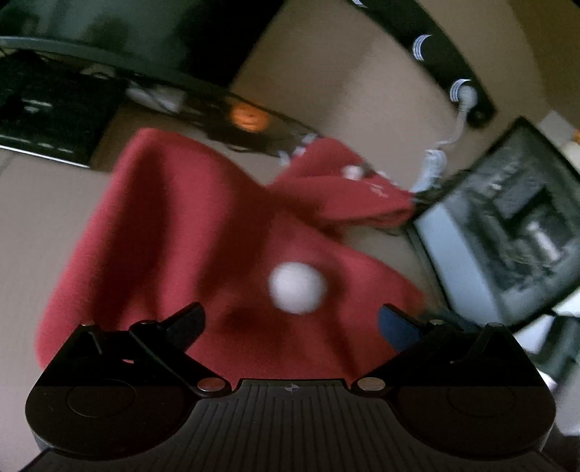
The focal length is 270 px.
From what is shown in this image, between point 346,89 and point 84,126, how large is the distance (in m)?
0.389

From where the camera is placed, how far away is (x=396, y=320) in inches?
4.62

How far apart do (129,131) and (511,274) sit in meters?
0.635

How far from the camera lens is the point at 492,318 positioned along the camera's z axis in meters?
0.368

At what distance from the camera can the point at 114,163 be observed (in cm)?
24.3

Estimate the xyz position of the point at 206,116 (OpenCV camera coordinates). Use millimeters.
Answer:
(-130, -181, 372)

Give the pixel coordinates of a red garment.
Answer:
(174,232)

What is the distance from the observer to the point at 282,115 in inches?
16.44

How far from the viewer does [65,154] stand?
0.627 ft

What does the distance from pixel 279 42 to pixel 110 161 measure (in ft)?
0.938

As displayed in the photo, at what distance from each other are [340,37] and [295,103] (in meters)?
0.137

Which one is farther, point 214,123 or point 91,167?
point 214,123

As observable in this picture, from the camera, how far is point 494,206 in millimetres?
421

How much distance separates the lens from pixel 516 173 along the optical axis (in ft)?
1.257

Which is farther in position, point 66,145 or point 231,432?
point 66,145

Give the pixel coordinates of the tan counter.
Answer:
(47,203)

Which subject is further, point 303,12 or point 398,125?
point 398,125

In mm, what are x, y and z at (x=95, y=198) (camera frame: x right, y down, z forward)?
(-188, -36, 210)

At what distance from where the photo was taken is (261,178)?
38.4 cm
